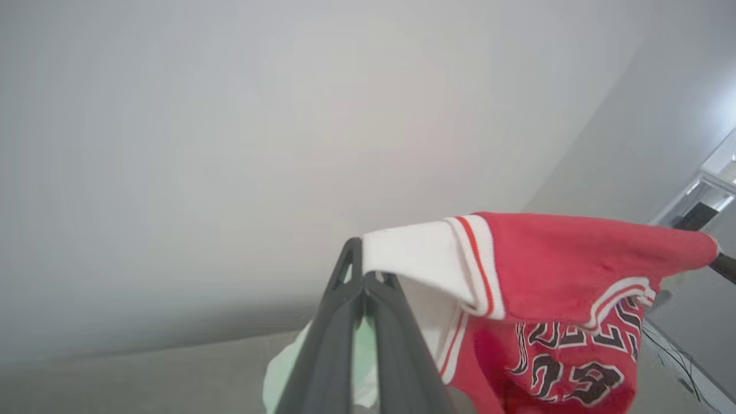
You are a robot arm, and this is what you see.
Q1. Which has more distance from the camera: the spot at x=218, y=58 or the spot at x=418, y=208?
A1. The spot at x=418, y=208

Q2. Camera-to-spot at x=93, y=39 range? [mm]
A2. About 225mm

Q3. Could you estimate how far the spot at x=539, y=118 is from the camera? [mm]
A3. About 425mm

Q4. What's the distance between the spot at x=218, y=58 and the spot at x=77, y=67? [mm]
A4. About 115mm

Q5. Could you check if the spot at x=232, y=283 is closer to the camera than 200mm? (yes/no)
A5. No

Q6. What's the as-the-crow-flies distance from the spot at x=232, y=283 to the spot at x=347, y=121? [mm]
A6. About 287mm

Q7. How far away from the viewer does the spot at x=347, y=121 sit? [mm]
A7. About 334mm

